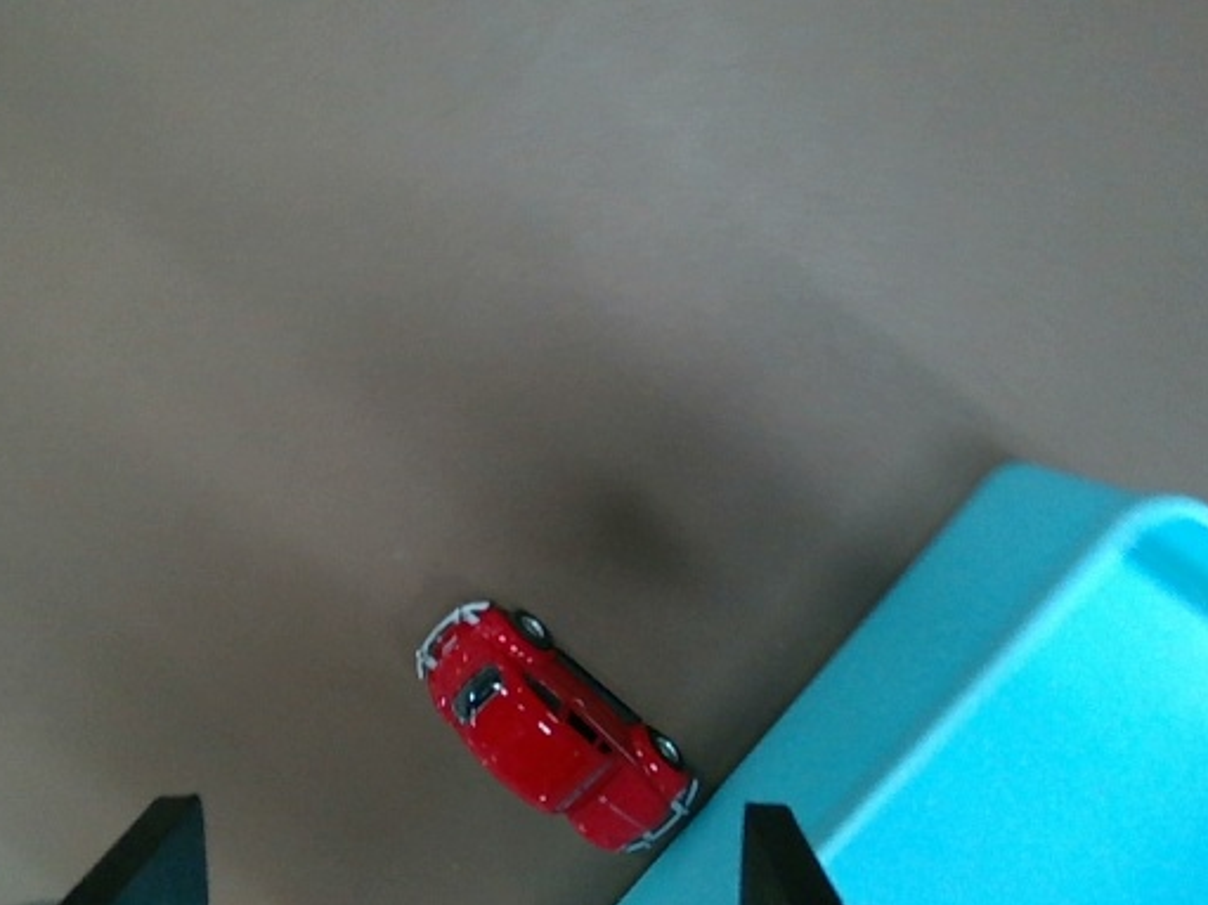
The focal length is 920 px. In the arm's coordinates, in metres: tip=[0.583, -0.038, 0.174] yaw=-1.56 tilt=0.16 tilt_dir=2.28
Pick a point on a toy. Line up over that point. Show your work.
Toy: pixel (533, 714)
Spot straight below the gripper: (568, 547)
Error right in the picture ~ -0.010 m
Error up in the picture ~ -0.049 m
Picture right, in the arm's axes = (cos(yaw), sin(yaw)) = (cos(-1.56), sin(-1.56)) = (0.011, -1.000)
Picture up, in the arm's axes = (-sin(yaw), cos(yaw)) = (1.000, 0.011)
Move = error right * picture right + error up * picture up = -0.010 * (0.011, -1.000) + (-0.049) * (1.000, 0.011) = (-0.049, 0.009) m
Target = tip + move = (0.583, -0.038) + (-0.049, 0.009) = (0.534, -0.029) m
Length of the move = sqrt((-0.049)**2 + 0.009**2) = 0.050 m
Lined up already (within 0.02 m)? 0.050 >= 0.02, so no
